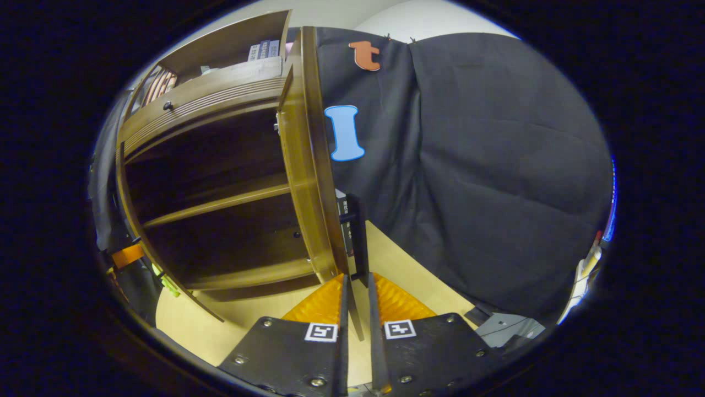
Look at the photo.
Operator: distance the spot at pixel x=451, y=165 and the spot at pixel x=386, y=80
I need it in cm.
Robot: Roughly 61.2 centimetres.
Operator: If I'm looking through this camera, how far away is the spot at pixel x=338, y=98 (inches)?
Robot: About 27.1 inches from the camera.
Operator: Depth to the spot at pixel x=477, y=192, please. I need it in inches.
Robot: Maybe 25.3 inches.
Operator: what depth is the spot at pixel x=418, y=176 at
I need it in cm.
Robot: The camera is 93.6 centimetres from the spot at pixel x=418, y=176.
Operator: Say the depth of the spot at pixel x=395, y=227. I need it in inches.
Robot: 40.5 inches.
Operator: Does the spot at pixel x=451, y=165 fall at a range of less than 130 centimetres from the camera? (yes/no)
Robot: yes
